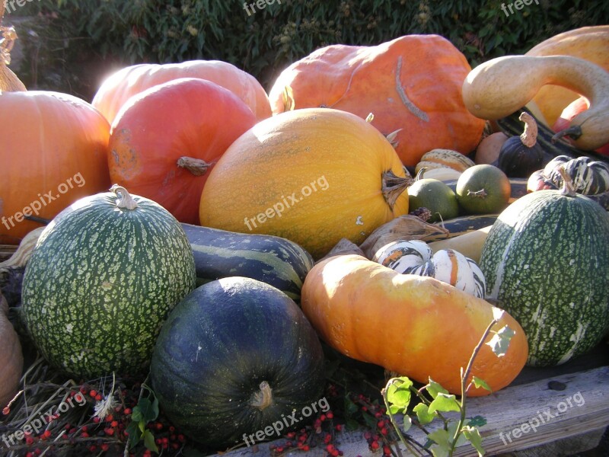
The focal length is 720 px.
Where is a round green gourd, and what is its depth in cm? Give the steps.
Location: (105, 284)
Edges: (59, 368), (149, 200)
Size in pixels = sqrt((149 - 59)^2 + (368 - 200)^2) = 191 px
Actual size: about 22.5 cm
Depth = focal length * actual size / size in pixels = 720 * 22.5 / 191 = 84.8 cm
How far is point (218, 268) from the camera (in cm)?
98.7
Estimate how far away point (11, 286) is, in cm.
97.8
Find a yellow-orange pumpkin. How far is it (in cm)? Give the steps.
Location: (407, 324)
Edges: (304, 286), (523, 365)
Size in pixels = sqrt((523 - 304)^2 + (365 - 286)^2) = 233 px
Actual size: about 26.8 cm
Depth = focal length * actual size / size in pixels = 720 * 26.8 / 233 = 82.8 cm
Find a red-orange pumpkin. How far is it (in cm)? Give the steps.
Location: (390, 91)
Edges: (284, 70), (483, 122)
Size in pixels = sqrt((483 - 284)^2 + (122 - 70)^2) = 206 px
Actual size: about 45.0 cm
Depth = focal length * actual size / size in pixels = 720 * 45.0 / 206 = 157.3 cm
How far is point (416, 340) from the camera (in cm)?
81.8
